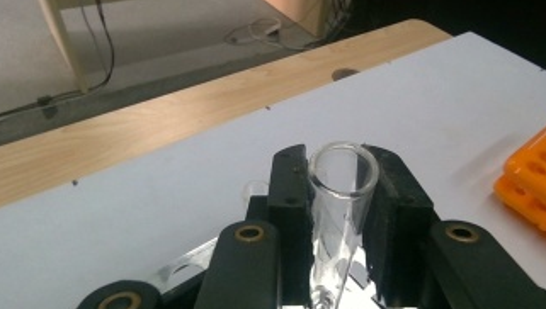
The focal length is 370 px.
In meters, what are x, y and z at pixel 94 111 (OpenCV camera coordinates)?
(-0.685, -0.165, 1.473)

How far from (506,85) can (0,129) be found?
1563 millimetres

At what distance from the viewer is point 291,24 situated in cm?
208.4

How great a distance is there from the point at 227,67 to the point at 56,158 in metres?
1.425

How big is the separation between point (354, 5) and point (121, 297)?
5.185 ft

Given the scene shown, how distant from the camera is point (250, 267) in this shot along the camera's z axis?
0.063 m

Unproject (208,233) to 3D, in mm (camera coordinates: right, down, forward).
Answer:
(-50, 63, 293)

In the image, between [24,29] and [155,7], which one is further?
[155,7]

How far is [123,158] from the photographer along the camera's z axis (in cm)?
37.4

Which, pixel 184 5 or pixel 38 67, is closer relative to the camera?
pixel 38 67

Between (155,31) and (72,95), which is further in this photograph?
(155,31)

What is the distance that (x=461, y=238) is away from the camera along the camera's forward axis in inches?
2.72

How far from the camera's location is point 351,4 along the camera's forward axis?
1499 mm

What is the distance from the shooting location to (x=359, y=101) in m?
0.431

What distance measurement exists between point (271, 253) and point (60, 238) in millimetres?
273

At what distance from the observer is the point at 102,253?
0.277m

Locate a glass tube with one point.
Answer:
(342, 214)

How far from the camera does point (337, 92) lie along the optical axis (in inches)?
17.36
